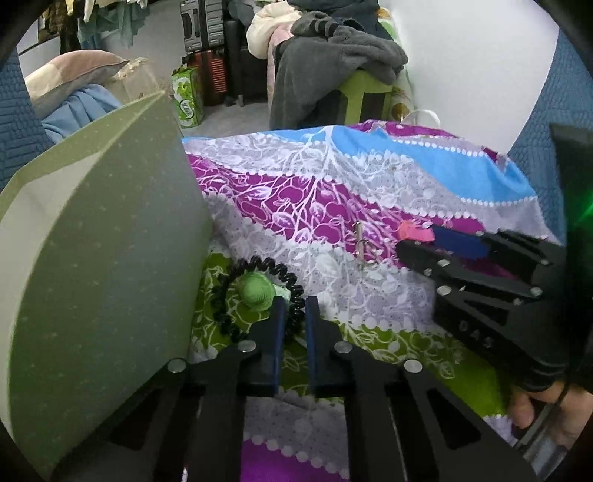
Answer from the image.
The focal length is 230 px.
camera depth of the green box at 100,267 - 5.1 centimetres
